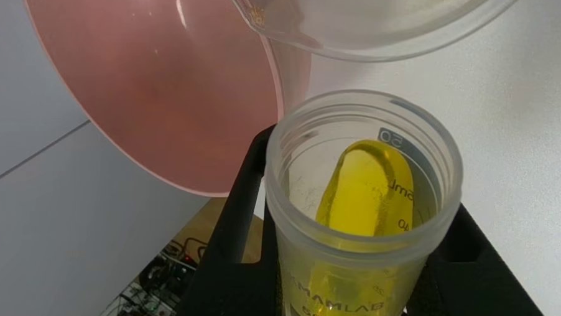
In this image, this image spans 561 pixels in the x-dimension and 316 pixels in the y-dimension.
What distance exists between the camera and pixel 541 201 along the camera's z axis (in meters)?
0.207

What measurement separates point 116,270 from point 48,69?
0.395 metres

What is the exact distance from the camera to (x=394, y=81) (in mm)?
216

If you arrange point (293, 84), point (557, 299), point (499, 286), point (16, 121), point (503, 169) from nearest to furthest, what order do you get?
1. point (499, 286)
2. point (293, 84)
3. point (503, 169)
4. point (557, 299)
5. point (16, 121)

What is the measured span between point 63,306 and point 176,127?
0.423 meters

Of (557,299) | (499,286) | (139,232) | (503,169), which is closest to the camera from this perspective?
(499,286)

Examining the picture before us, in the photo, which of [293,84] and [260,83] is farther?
[260,83]

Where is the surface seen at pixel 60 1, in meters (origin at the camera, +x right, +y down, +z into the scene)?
(-0.113, -0.080, 0.209)

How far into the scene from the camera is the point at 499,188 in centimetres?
21.6

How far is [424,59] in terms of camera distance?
0.656 ft

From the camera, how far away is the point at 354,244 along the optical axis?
0.235 ft

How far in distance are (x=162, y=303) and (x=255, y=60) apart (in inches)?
91.43

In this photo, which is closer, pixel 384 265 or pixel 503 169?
pixel 384 265

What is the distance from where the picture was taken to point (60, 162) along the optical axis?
1.262 ft

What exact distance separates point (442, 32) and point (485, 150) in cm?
6.8

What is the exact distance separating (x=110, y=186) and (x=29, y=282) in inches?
5.03

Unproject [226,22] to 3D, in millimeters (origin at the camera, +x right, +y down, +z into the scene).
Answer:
(-31, -80, 237)

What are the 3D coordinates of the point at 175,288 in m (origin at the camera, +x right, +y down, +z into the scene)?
(-0.612, 0.764, 2.393)

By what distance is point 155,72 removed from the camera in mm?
251

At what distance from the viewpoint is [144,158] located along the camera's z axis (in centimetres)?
23.7

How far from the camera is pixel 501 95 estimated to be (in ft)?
0.615

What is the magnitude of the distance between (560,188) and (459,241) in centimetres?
15.2

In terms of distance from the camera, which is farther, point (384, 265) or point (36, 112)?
point (36, 112)
